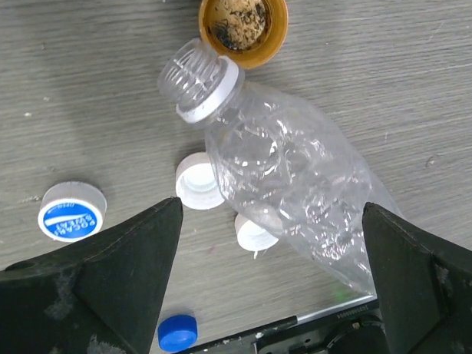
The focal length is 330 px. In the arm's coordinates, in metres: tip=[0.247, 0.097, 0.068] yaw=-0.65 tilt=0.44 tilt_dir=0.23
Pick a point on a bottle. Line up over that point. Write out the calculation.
Bottle: at (295, 179)
Going straight down, the gripper lands at: (265, 199)
Gap right in the picture ≈ 0.015 m
Gap up in the picture ≈ 0.009 m
Picture right, in the arm's axes = (cos(yaw), sin(yaw)) = (cos(-0.65), sin(-0.65)) = (0.796, -0.605)
Picture up, in the arm's axes = (-sin(yaw), cos(yaw)) = (0.605, 0.796)
Move = gap right × picture right + gap up × picture up = 0.015 × (0.796, -0.605) + 0.009 × (0.605, 0.796) = (0.017, -0.002) m
Goal = tip + move = (0.247, 0.097) + (0.017, -0.002) = (0.264, 0.095) m
Length of the move = √(0.017² + (-0.002)²) = 0.017 m
Lined up before the move (within 0.02 m)? 0.017 < 0.02, so yes
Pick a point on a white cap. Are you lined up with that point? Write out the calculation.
White cap: at (74, 203)
Going straight down, the gripper lands at: (265, 199)
Gap right in the picture ≈ -0.090 m
Gap up in the picture ≈ -0.009 m
Picture right, in the arm's axes = (cos(yaw), sin(yaw)) = (cos(-0.65), sin(-0.65)) = (0.796, -0.605)
Picture up, in the arm's axes = (-sin(yaw), cos(yaw)) = (0.605, 0.796)
Move = gap right × picture right + gap up × picture up = -0.090 × (0.796, -0.605) + (-0.009) × (0.605, 0.796) = (-0.077, 0.047) m
Goal = tip + move = (0.247, 0.097) + (-0.077, 0.047) = (0.170, 0.144) m
Length of the move = √((-0.077)² + 0.047²) = 0.090 m
Lined up (within 0.02 m)? 0.090 ≥ 0.02, so no
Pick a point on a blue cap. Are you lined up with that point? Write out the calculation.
Blue cap: at (178, 327)
Going straight down, the gripper lands at: (265, 199)
Gap right in the picture ≈ -0.057 m
Gap up in the picture ≈ -0.143 m
Picture right, in the arm's axes = (cos(yaw), sin(yaw)) = (cos(-0.65), sin(-0.65)) = (0.796, -0.605)
Picture up, in the arm's axes = (-sin(yaw), cos(yaw)) = (0.605, 0.796)
Move = gap right × picture right + gap up × picture up = -0.057 × (0.796, -0.605) + (-0.143) × (0.605, 0.796) = (-0.132, -0.079) m
Goal = tip + move = (0.247, 0.097) + (-0.132, -0.079) = (0.115, 0.018) m
Length of the move = √((-0.132)² + (-0.079)²) = 0.154 m
Lined up (within 0.02 m)? 0.154 ≥ 0.02, so no
